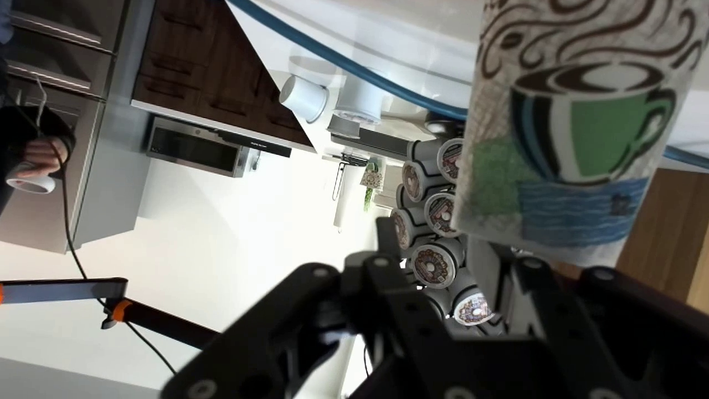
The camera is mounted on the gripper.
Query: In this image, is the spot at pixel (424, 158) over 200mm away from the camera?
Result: Yes
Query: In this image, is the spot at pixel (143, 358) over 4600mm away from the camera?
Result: No
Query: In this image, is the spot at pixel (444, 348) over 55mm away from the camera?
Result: Yes
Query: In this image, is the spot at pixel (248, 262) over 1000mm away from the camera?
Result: Yes
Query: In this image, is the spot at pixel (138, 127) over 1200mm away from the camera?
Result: Yes
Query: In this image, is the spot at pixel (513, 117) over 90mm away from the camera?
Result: Yes
